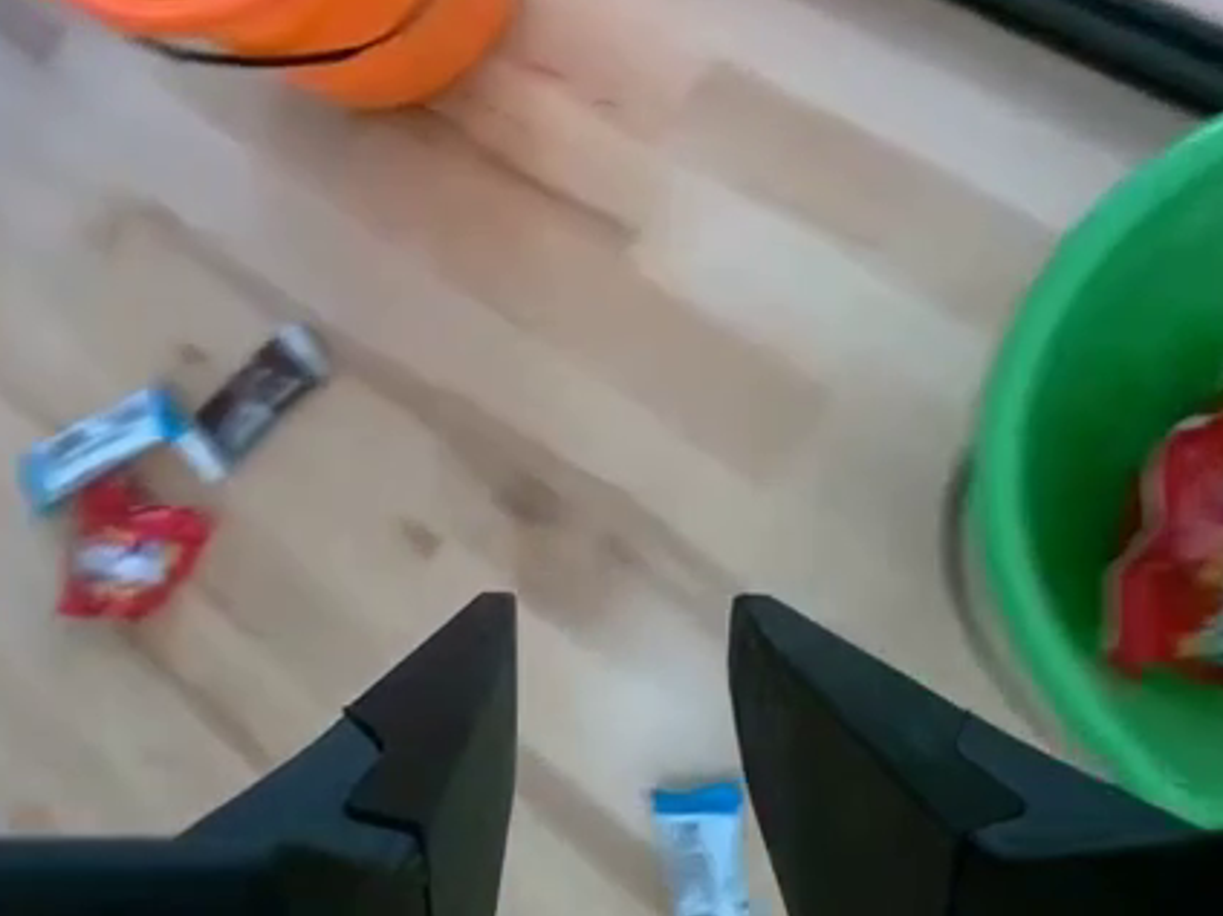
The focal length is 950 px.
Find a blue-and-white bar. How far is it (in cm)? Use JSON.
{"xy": [706, 885], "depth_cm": 33.0}
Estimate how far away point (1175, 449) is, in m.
0.244
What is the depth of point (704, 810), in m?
0.334
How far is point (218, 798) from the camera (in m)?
0.411
